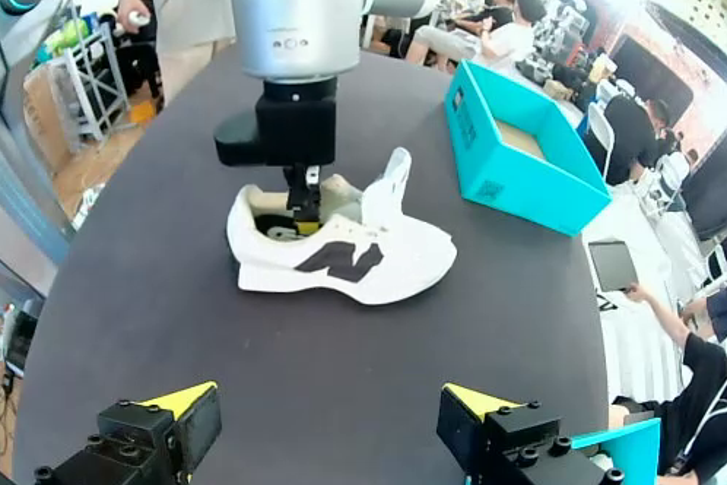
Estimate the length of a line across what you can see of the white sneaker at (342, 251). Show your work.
True size ~ 14.0 cm
Opposite edges: (325, 182), (355, 299)
Size in the image = sqrt((355 - 325)**2 + (299 - 182)**2) = 121 px
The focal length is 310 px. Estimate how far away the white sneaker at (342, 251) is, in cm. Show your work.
Distance from the camera = focal length * true size / size in the image = 310 * 14.0 / 121 = 35.9 cm
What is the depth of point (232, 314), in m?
0.37
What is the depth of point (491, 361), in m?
0.38
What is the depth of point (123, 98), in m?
1.60
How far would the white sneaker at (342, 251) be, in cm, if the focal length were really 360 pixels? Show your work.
Distance from the camera = focal length * true size / size in the image = 360 * 14.0 / 121 = 41.7 cm
